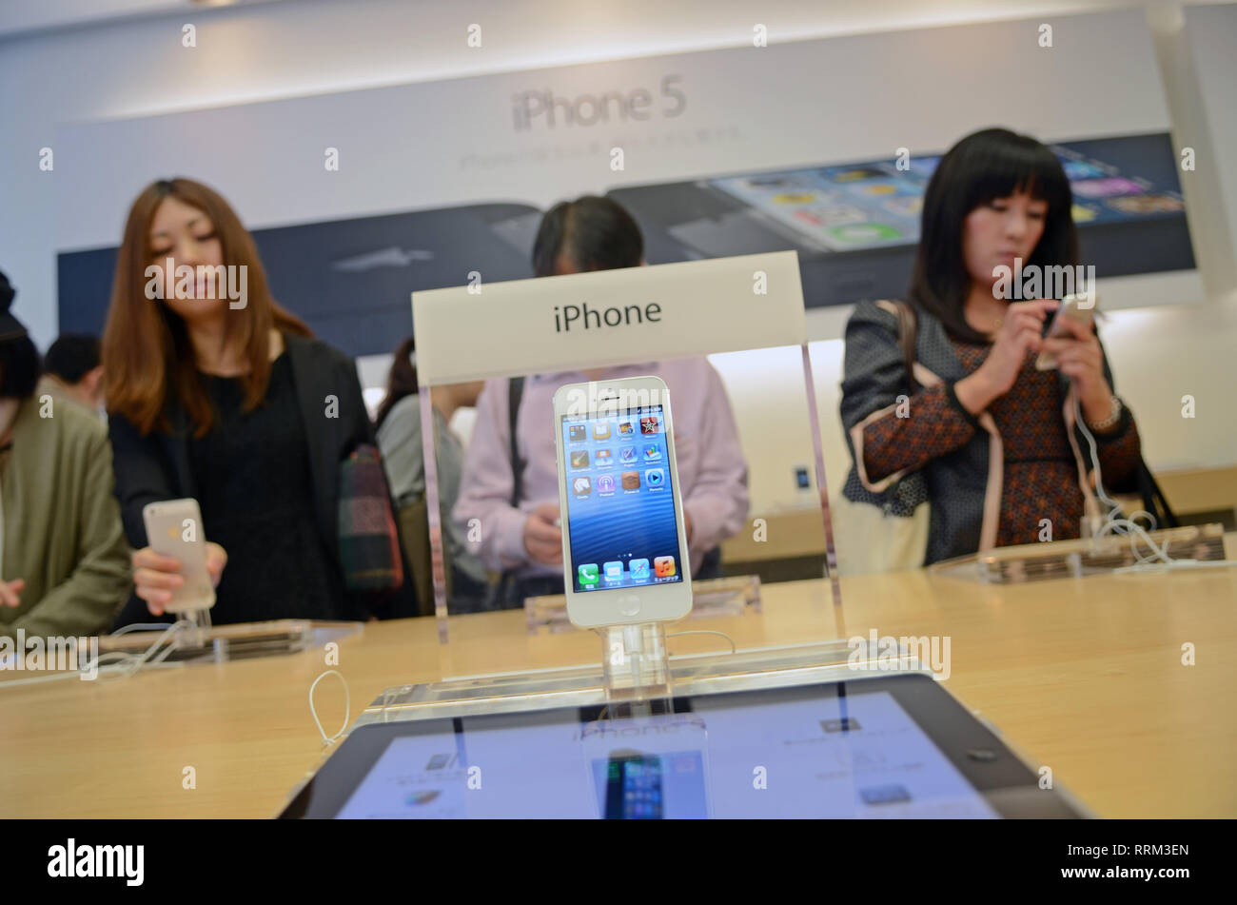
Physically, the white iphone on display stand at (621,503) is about 12 centimeters in length.
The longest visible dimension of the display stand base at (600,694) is 26 centimeters.
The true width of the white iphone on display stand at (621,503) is 6 centimeters.
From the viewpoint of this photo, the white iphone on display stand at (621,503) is 67 centimeters away.
